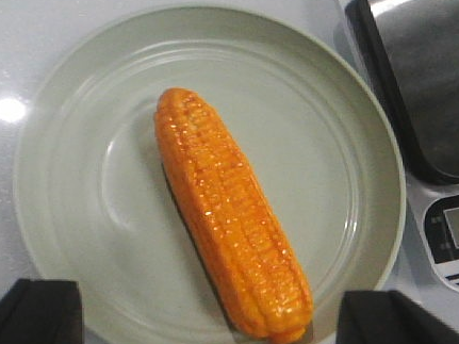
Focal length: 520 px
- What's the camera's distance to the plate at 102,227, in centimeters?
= 26.6
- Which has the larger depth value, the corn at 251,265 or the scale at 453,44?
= scale
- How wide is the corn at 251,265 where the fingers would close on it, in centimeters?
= 4.1
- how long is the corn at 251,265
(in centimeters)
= 13.7
